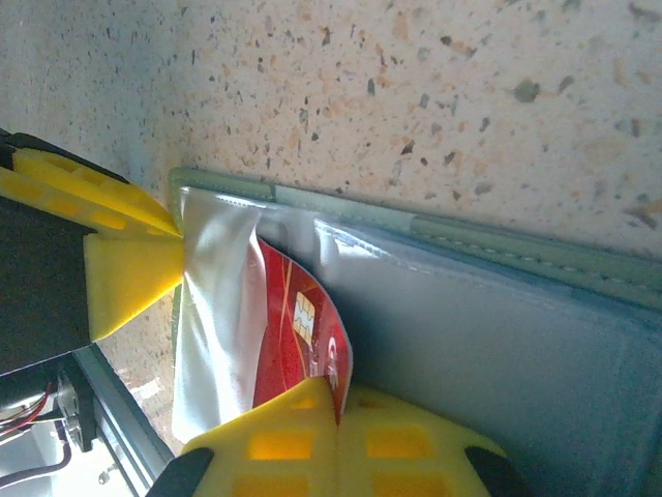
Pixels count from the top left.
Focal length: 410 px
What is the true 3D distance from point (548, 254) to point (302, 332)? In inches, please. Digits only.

2.3

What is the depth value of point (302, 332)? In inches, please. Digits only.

3.9

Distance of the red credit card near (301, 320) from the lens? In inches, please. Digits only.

3.9

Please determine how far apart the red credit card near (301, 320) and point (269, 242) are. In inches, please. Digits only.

0.9

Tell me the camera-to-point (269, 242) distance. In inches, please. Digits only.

4.3

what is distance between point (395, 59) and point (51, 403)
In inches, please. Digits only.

17.1

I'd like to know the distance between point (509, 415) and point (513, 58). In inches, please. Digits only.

2.4

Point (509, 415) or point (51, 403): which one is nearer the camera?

point (509, 415)

